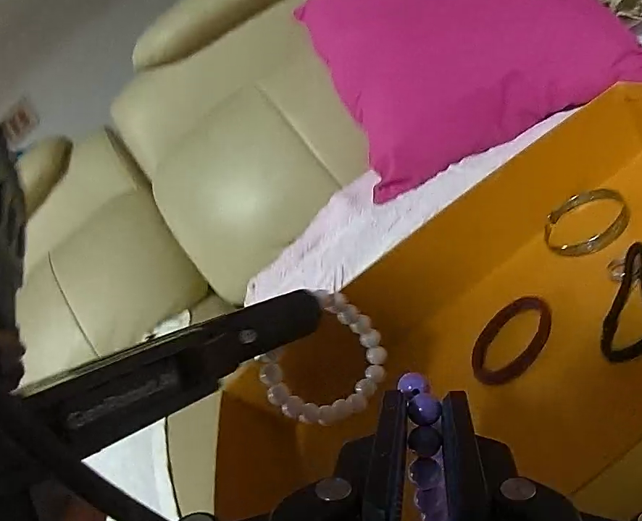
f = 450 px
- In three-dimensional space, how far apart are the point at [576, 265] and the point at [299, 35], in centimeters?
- About 64.9 centimeters.
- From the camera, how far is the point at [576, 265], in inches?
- 9.2 inches, roughly.
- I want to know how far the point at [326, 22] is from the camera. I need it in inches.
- Its depth is about 22.1 inches.
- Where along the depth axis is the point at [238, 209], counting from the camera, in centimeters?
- It's 62.7 centimeters away.
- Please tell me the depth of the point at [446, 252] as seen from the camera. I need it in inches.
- 11.1 inches.
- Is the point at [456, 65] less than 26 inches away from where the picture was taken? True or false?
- true
